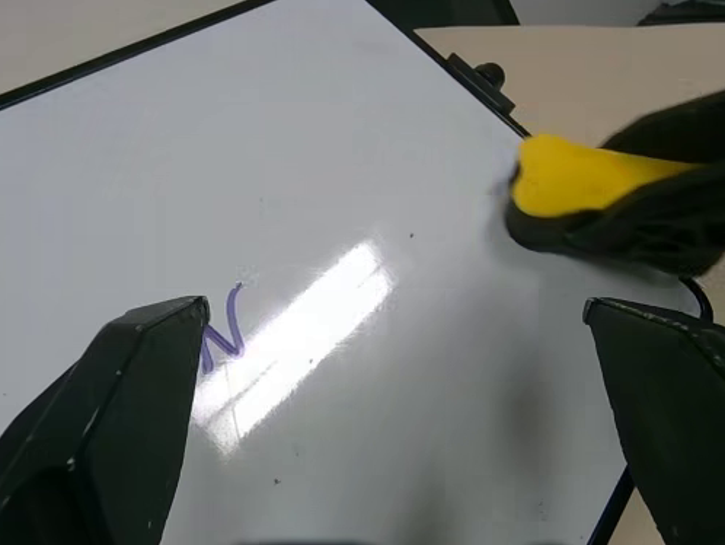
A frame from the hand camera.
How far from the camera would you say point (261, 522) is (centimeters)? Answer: 12.6 cm
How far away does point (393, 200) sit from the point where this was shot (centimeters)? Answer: 19.0 cm
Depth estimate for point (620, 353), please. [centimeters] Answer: 9.5 cm
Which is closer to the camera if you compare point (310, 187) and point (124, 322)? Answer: Point (124, 322)
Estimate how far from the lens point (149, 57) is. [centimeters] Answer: 18.7 cm
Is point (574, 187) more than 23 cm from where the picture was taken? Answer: No
